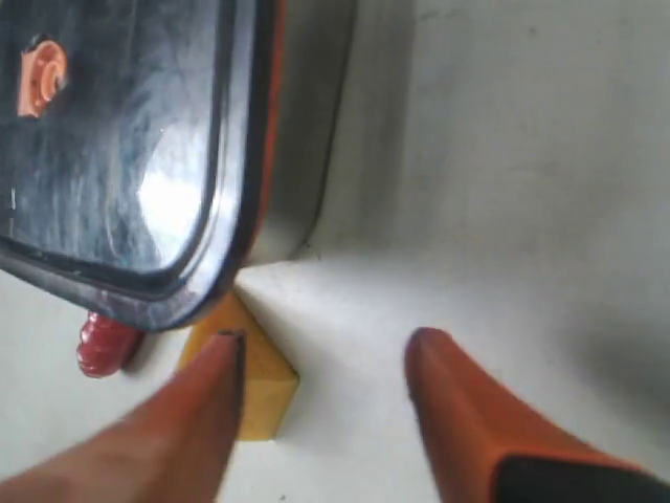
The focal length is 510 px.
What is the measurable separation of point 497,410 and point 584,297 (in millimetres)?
63

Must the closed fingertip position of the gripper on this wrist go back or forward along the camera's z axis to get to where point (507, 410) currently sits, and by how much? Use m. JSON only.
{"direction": "back", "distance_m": 0.037}

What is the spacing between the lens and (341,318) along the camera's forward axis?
0.192 meters

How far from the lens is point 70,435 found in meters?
0.375

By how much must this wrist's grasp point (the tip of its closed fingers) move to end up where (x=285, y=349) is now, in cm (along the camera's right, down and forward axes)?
(-1.9, 1.8, 9.4)

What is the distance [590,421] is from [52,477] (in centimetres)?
12.0

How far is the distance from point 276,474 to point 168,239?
124 millimetres

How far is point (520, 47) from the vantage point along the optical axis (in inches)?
5.82

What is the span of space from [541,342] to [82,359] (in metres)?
0.257

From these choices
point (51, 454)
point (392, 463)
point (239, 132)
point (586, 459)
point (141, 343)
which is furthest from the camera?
point (51, 454)

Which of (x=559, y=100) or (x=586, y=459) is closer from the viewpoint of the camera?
(x=586, y=459)

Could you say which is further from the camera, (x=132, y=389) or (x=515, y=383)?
(x=132, y=389)

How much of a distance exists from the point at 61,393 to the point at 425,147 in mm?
358

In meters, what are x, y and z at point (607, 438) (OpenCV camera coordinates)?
(0.067, 0.051, 0.127)

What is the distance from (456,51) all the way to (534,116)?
35 millimetres

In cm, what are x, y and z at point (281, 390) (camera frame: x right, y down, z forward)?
(-2.1, 6.4, 20.5)

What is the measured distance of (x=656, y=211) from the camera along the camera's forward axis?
0.122 metres

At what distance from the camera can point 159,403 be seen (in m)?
0.084

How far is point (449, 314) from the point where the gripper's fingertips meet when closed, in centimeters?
5.4

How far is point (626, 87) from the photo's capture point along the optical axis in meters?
0.128

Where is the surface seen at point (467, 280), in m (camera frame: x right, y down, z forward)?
(0.040, 0.015, 0.156)

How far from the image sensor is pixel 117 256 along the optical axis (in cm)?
16.3

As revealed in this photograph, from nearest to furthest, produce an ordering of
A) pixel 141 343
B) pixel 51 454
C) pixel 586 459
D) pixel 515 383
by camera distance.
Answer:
pixel 586 459
pixel 515 383
pixel 141 343
pixel 51 454

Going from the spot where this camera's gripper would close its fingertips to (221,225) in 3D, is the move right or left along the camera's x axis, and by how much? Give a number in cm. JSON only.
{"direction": "left", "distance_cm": 2.6}

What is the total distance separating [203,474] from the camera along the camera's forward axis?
0.284 ft

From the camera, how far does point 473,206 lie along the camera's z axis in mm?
155

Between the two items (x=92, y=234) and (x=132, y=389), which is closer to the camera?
(x=92, y=234)
